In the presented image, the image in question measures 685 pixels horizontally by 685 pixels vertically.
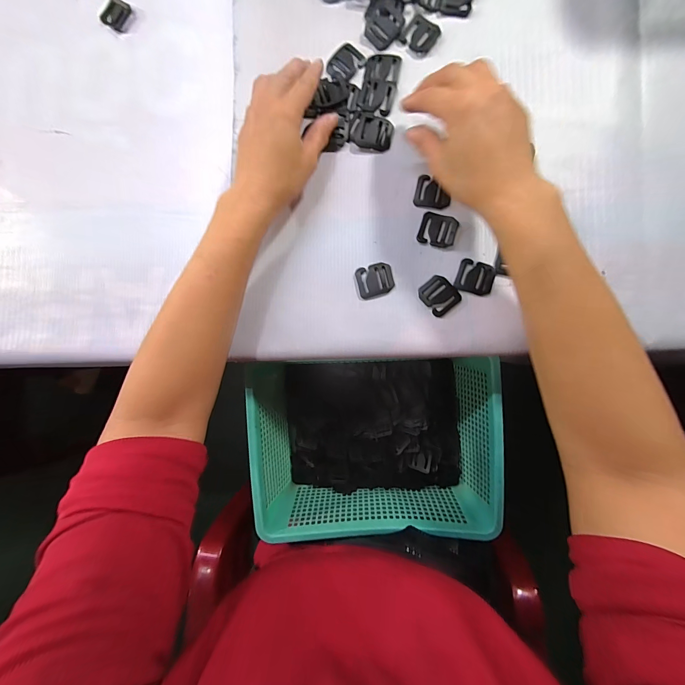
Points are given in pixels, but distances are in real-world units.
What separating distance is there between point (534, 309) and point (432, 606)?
0.719 feet

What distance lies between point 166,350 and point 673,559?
0.341 m

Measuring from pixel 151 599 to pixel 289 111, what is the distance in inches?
13.89

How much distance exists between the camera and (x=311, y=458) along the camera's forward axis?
469mm

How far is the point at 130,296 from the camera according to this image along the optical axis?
342 millimetres

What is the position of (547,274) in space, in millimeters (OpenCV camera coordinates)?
(143, -48, 220)

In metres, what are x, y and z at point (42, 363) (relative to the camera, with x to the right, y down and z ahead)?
(-0.322, 0.023, 0.339)

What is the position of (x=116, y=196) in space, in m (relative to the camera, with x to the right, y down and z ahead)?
(-0.248, -0.160, 0.347)

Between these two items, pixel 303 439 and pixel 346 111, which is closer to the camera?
pixel 346 111

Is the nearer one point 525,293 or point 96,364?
point 525,293

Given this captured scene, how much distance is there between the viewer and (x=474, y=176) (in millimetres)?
228

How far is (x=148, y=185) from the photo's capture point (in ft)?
1.135

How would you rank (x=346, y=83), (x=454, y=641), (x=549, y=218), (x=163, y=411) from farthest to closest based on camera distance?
1. (x=346, y=83)
2. (x=163, y=411)
3. (x=549, y=218)
4. (x=454, y=641)

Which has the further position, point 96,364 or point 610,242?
point 96,364

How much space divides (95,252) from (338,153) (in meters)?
0.282

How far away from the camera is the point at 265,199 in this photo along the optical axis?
266mm

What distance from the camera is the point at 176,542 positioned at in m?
0.206

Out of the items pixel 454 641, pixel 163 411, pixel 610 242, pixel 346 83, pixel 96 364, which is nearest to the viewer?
pixel 454 641

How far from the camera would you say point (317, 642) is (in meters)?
0.192

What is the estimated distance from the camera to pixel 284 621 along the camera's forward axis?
0.663 feet

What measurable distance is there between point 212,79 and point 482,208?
0.319 m

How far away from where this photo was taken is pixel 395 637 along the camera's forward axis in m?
0.195

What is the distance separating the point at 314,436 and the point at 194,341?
0.261 m
